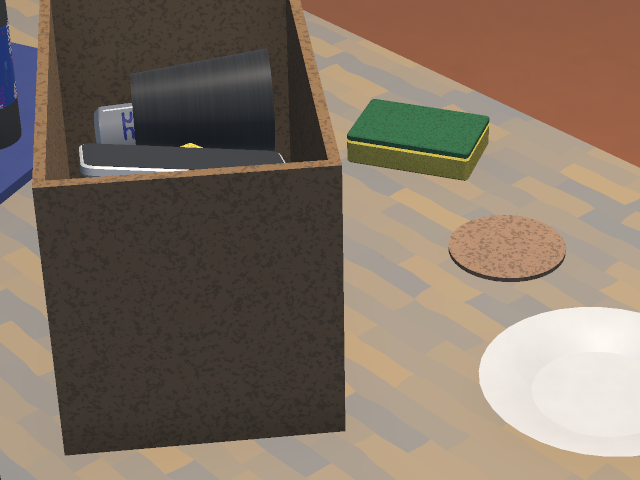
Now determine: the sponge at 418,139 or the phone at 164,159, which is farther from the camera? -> the sponge
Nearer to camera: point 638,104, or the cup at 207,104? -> the cup at 207,104
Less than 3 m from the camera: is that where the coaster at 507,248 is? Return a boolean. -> true
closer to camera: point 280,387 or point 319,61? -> point 280,387
